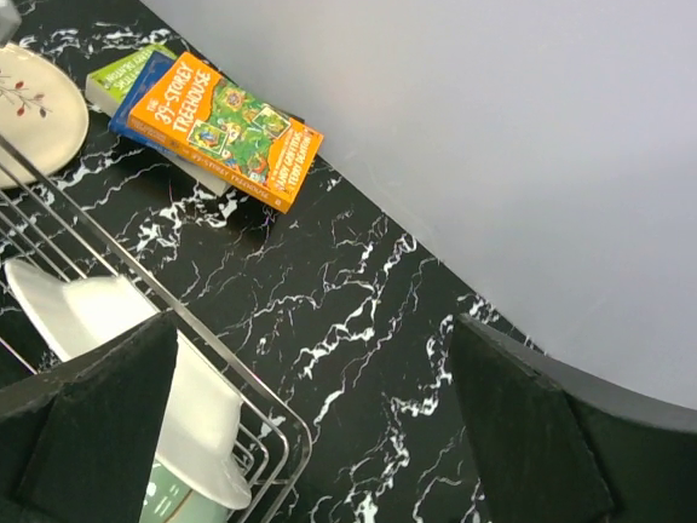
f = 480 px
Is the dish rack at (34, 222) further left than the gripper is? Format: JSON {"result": true}
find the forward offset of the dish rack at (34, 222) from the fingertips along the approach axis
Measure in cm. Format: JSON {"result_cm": 24.2}
